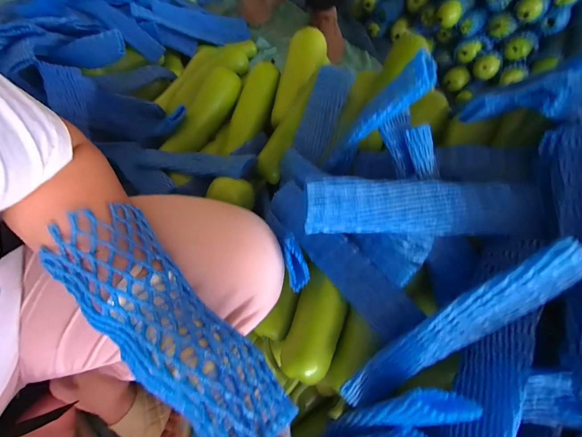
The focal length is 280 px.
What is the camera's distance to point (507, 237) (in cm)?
28.2

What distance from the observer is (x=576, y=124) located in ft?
0.856

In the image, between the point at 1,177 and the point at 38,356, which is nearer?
the point at 1,177

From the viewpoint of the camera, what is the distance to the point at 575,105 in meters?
0.255

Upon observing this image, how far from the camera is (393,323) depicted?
29.2 cm

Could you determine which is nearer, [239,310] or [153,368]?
[153,368]

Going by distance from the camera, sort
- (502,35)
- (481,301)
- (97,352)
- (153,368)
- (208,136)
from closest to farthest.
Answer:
(153,368)
(481,301)
(97,352)
(208,136)
(502,35)

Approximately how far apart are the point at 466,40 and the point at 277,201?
0.841 m

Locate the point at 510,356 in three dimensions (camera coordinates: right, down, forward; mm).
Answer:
(202, 127, 256)

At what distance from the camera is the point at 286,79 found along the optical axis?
511 mm

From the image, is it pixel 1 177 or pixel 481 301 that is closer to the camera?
pixel 1 177

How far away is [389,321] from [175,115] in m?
0.465

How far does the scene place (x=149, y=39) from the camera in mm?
682

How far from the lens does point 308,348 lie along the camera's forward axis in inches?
12.23

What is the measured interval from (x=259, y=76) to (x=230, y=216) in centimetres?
35.0

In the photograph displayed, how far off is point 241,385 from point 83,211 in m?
0.185

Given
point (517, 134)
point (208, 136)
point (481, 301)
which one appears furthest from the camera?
point (208, 136)

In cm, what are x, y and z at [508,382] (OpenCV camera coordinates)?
(19.5, 14.7, 24.9)

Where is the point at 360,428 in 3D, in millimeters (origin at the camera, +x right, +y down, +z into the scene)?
(74, 221, 294)

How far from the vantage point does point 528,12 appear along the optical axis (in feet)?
2.322

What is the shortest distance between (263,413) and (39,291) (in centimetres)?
26.8

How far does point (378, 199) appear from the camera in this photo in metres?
0.277

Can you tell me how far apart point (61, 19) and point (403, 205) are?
2.441ft
